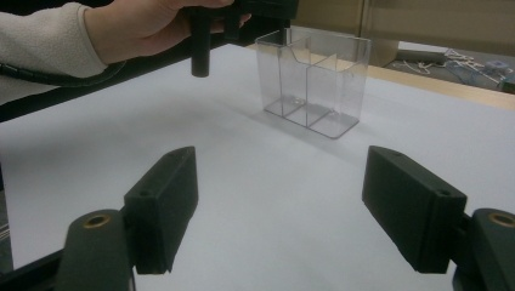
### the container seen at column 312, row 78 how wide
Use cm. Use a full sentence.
For the container seen at column 312, row 78, the width is 13.3 cm.

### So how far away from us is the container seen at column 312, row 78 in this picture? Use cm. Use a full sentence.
From where the picture was taken, the container seen at column 312, row 78 is about 29.1 cm away.

